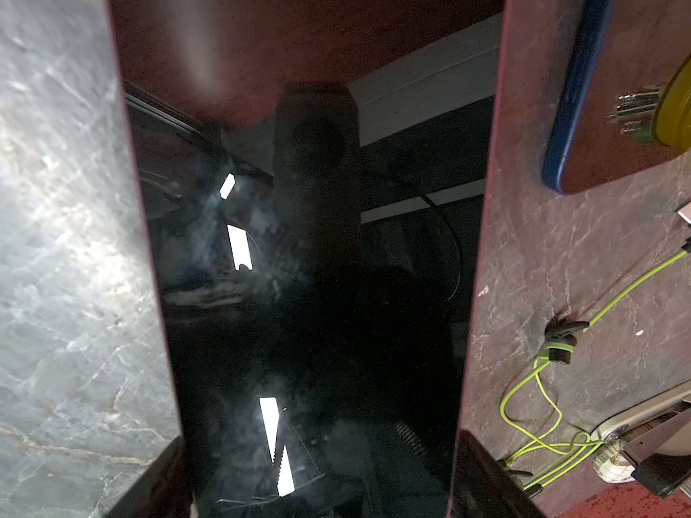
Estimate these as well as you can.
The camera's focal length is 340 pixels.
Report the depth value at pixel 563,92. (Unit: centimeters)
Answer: 11.7 centimeters
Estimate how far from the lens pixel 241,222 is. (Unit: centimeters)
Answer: 6.9 centimeters
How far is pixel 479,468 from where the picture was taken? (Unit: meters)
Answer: 0.081 meters
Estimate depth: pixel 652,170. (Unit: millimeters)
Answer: 160 millimeters
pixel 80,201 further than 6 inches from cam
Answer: no
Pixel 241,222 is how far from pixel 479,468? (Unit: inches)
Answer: 3.0 inches
